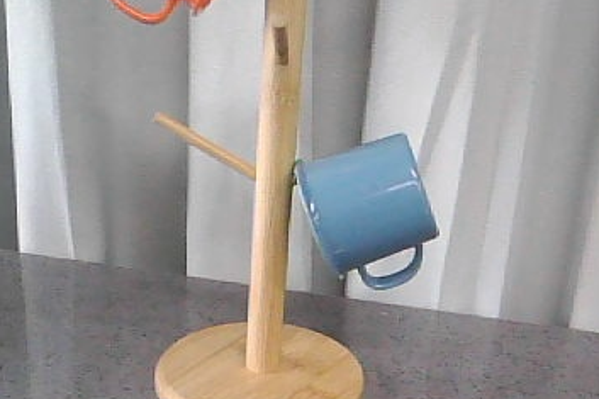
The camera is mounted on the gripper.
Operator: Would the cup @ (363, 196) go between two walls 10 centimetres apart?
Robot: Yes
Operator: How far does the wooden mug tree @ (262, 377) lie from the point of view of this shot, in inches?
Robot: I'd say 20.7 inches.
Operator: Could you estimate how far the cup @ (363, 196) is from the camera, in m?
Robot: Around 0.465 metres.
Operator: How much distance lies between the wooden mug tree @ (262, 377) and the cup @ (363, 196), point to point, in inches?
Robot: About 5.5 inches apart.
